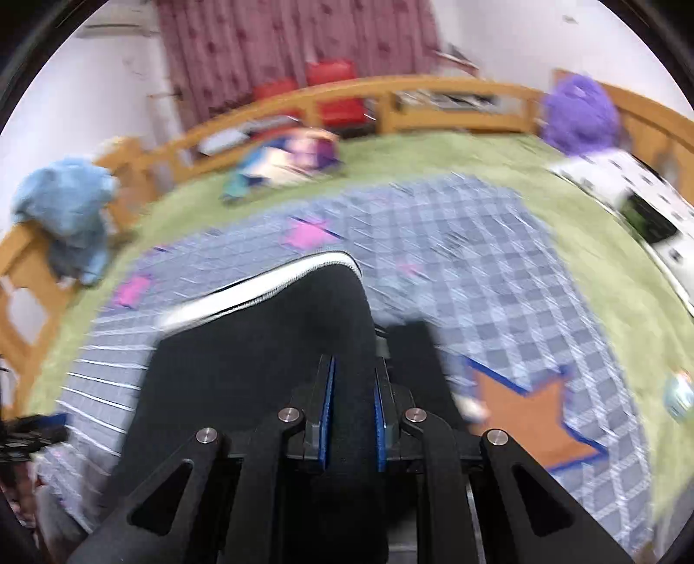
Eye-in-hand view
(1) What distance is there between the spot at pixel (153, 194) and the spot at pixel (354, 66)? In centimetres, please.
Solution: Approximately 173.4 centimetres.
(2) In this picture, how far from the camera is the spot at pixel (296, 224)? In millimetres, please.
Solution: Approximately 509 millimetres.
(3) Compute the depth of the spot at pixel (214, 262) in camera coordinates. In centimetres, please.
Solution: Approximately 48.1 centimetres.
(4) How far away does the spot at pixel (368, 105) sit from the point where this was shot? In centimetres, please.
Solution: Approximately 153.4 centimetres.
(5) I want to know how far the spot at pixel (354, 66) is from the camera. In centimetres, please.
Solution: Approximately 152.6 centimetres.
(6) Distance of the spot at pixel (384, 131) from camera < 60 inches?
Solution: Yes.
